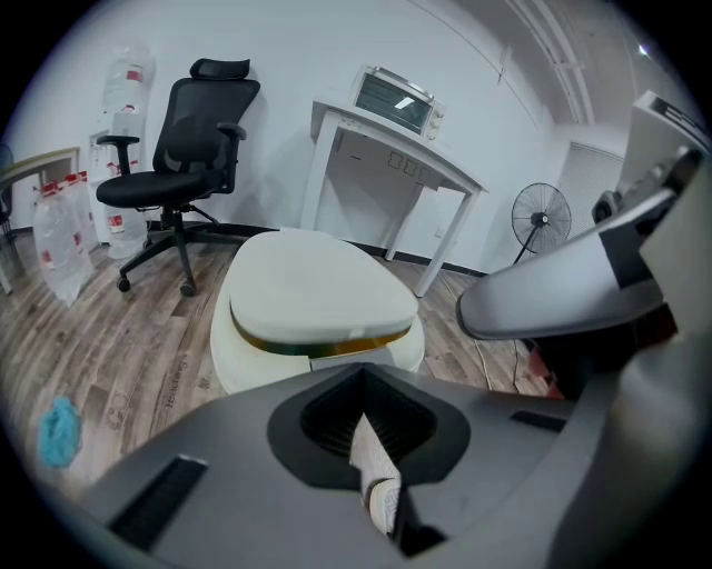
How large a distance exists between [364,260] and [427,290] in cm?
105.9

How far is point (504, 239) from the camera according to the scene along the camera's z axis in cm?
175.4

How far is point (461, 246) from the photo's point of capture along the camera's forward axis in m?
1.622

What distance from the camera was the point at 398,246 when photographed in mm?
1446

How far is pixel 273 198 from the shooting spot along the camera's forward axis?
94.7 cm

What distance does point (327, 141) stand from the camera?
0.447 meters

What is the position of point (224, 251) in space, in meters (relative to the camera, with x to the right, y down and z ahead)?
(-0.783, -0.177, 0.815)

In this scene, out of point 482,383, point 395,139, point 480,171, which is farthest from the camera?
point 480,171

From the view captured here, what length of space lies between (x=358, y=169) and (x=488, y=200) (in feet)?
4.582

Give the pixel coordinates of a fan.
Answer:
(542,219)

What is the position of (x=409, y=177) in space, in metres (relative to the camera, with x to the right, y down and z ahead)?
(0.272, -0.557, 0.781)

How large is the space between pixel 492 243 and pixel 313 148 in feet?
7.130

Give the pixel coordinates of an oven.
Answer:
[397, 103]

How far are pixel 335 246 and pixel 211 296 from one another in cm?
64.0

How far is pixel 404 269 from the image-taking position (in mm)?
1375

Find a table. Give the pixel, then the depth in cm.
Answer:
[393,142], 49.2 cm

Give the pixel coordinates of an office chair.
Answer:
[191,139]

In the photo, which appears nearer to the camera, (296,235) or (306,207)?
(296,235)

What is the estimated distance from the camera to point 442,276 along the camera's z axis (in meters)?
1.543

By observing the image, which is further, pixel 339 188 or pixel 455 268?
pixel 455 268

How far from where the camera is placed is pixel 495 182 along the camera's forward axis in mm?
1256
